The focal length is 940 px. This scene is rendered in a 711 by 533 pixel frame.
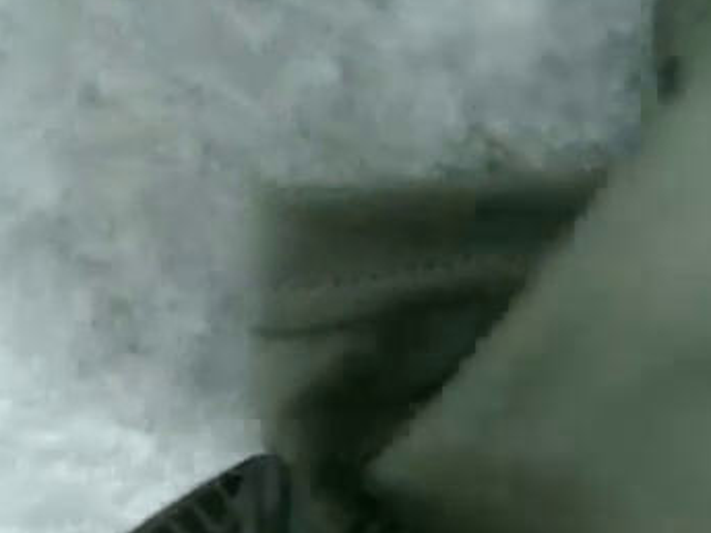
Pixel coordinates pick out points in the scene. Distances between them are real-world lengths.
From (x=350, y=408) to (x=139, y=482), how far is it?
0.040 m

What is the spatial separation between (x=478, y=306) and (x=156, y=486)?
62 mm

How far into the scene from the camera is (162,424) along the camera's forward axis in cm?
15.4

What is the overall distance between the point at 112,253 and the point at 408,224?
46mm

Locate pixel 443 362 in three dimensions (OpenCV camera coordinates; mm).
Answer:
(14, 15, 148)

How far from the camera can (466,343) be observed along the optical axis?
5.82 inches

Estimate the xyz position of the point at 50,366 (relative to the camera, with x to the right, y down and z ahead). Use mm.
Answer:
(-49, 16, 149)

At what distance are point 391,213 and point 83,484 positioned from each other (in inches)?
2.72

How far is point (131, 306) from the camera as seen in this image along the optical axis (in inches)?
5.81

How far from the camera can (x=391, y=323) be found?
5.73 inches

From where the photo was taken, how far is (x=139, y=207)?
14.3cm

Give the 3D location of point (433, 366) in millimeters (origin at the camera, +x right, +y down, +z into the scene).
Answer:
(12, 16, 148)

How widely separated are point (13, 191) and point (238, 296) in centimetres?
3.7

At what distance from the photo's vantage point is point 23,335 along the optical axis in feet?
0.483

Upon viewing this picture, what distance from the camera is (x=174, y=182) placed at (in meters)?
0.143

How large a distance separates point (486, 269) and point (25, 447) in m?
0.080

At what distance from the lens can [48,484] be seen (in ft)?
0.509

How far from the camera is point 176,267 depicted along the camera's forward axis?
14.7 cm
